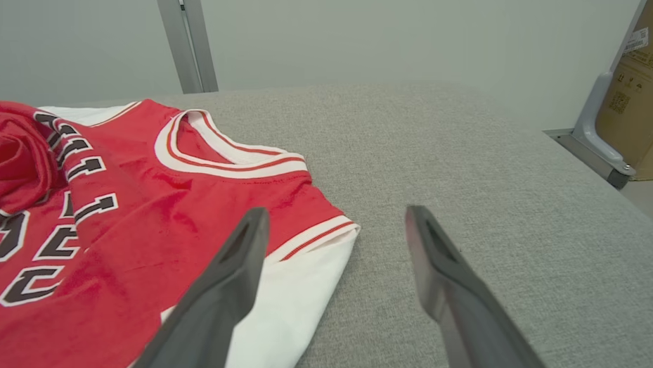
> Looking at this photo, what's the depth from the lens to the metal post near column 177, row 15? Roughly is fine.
59 cm
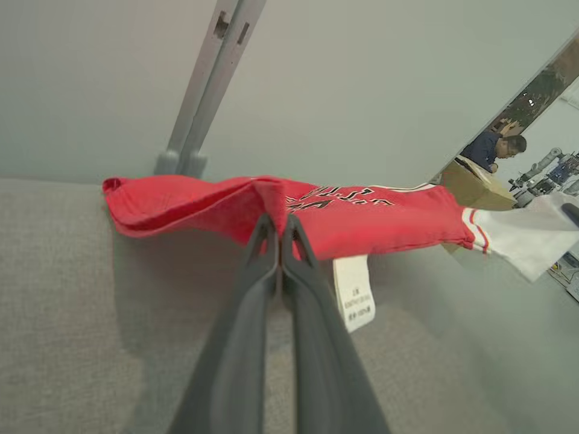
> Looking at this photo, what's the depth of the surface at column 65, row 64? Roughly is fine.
33 cm
